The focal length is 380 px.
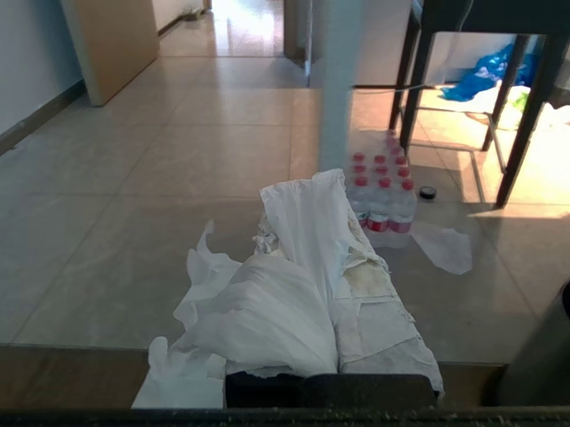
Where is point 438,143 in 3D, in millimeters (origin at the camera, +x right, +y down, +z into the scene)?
(682, -314, 1731)

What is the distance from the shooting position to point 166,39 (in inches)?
133.35

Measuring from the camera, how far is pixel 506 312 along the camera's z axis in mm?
958

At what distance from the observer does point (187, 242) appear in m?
1.17

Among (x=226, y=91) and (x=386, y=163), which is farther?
(x=226, y=91)

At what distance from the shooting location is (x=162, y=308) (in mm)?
959

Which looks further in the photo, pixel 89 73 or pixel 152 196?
pixel 89 73

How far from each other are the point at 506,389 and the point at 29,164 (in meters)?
1.77

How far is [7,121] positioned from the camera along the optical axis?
65.19 inches

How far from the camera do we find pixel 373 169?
1111mm

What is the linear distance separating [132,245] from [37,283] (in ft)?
0.87

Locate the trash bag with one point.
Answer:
(262, 308)

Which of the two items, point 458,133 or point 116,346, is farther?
point 458,133

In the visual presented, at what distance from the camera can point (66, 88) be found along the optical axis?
2.09 metres

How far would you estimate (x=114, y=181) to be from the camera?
1451 millimetres

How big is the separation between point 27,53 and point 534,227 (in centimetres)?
222.8

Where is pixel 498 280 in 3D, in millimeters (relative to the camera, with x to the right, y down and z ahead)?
(577, 182, 1048)

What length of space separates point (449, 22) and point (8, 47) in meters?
1.79

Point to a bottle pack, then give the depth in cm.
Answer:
(385, 201), 106.3 cm
